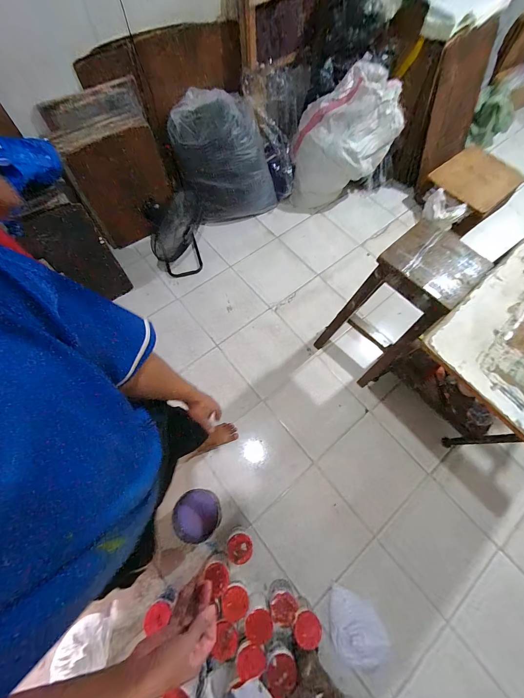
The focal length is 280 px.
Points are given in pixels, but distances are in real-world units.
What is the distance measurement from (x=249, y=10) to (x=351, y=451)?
94.69 inches

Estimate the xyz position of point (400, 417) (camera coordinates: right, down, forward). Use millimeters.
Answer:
(755, 373, 1519)

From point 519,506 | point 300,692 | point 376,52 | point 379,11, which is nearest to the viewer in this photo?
point 300,692

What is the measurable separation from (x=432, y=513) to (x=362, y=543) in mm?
378

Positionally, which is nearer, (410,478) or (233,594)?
(233,594)

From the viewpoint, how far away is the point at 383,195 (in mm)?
2212

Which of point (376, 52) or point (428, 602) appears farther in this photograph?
point (376, 52)

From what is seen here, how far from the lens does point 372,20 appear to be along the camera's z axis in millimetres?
1610

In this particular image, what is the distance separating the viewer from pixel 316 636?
1.048m

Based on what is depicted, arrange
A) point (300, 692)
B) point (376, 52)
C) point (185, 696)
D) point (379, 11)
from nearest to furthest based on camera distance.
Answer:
point (185, 696)
point (300, 692)
point (379, 11)
point (376, 52)

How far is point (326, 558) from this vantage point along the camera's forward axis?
1.274 m

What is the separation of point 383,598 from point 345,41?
2.963 m

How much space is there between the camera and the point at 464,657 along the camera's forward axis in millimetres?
1409

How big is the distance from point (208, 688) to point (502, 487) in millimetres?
1579

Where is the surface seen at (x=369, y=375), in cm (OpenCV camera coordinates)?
(58.7, 14.6, 153.1)

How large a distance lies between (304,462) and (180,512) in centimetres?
62.8

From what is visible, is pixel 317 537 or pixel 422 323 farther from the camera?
pixel 317 537

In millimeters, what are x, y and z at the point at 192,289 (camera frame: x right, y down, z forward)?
(-437, -376, 1757)

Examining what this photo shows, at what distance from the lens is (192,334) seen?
63.68 inches

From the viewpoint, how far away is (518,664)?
129.5cm

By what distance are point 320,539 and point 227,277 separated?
1.541m

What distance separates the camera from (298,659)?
1.067 metres

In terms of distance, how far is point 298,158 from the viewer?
1.863m
